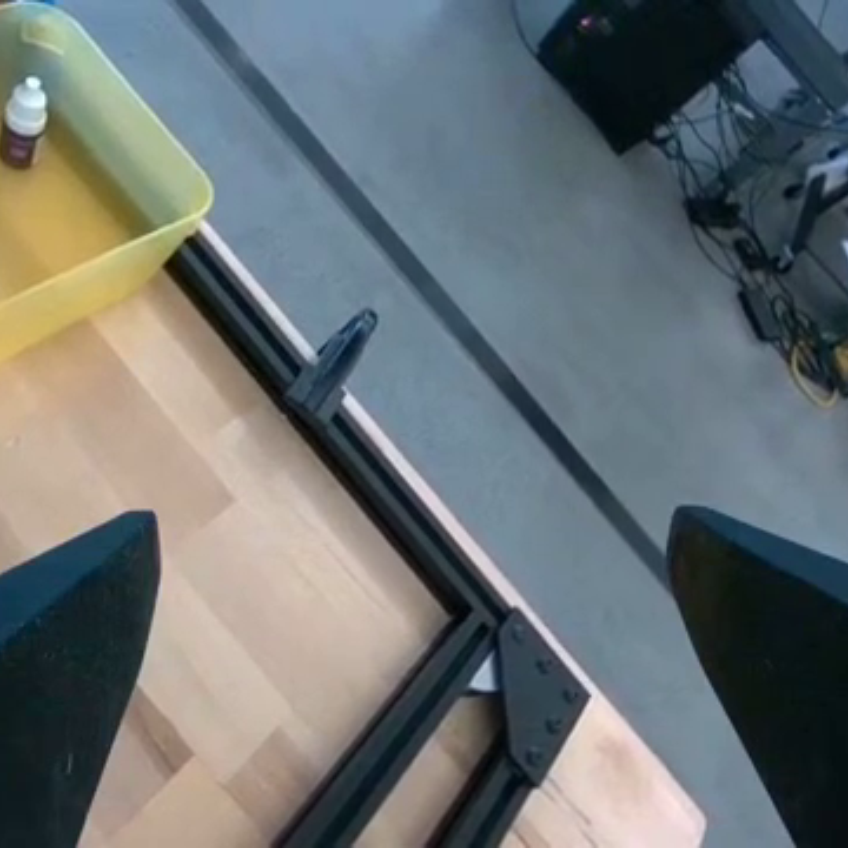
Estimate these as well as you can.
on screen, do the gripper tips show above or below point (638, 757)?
above
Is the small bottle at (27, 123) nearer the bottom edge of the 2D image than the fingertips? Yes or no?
no
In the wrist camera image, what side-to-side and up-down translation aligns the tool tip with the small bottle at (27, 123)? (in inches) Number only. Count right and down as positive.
[-6.5, -2.4]
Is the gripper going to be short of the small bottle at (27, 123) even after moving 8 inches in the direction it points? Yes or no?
yes
